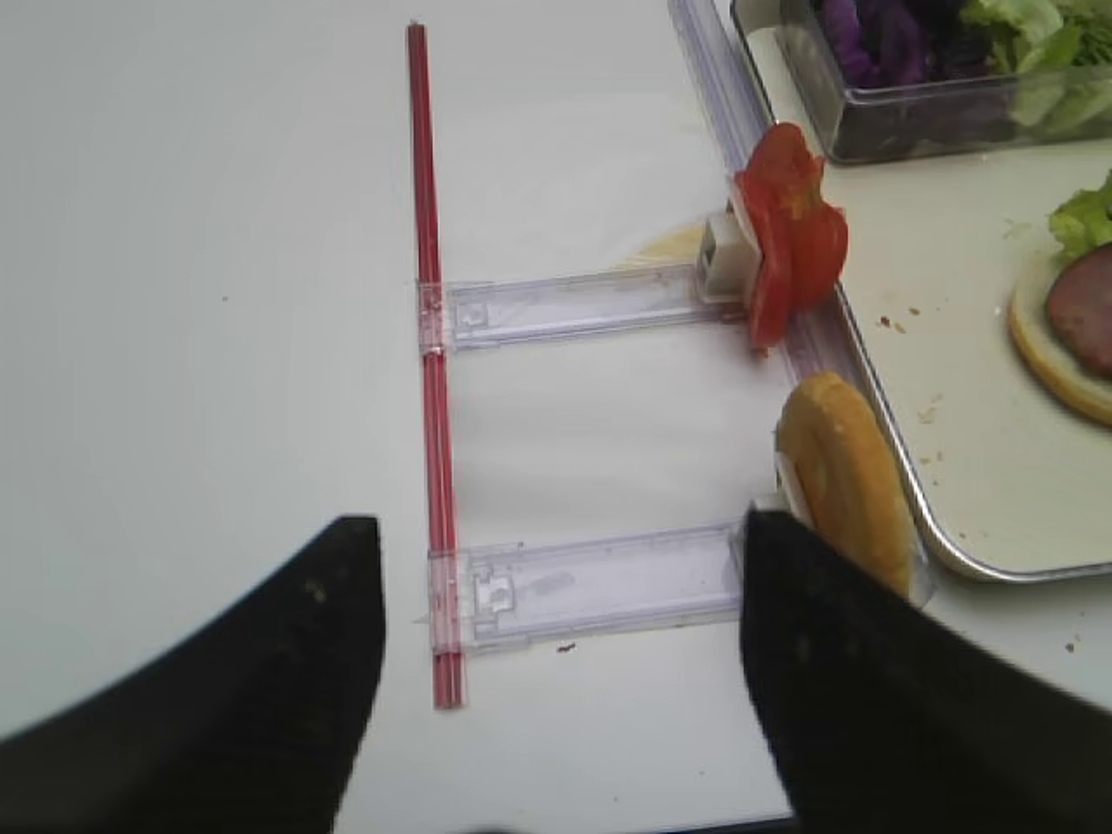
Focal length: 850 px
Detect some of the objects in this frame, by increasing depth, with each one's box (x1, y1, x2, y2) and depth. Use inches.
- orange bread slice: [777, 372, 916, 598]; 10.3 in
- red plastic strip: [407, 23, 464, 709]; 12.5 in
- metal tray: [744, 28, 1112, 582]; 13.8 in
- red tomato slice: [791, 203, 848, 311]; 14.0 in
- red tomato slice: [740, 172, 792, 349]; 14.1 in
- orange bread slice: [1008, 269, 1112, 426]; 14.5 in
- red tomato slice: [747, 123, 824, 196]; 15.4 in
- clear plastic container: [778, 0, 1112, 165]; 16.9 in
- green lettuce: [963, 0, 1112, 139]; 17.8 in
- purple cabbage: [820, 0, 990, 89]; 18.1 in

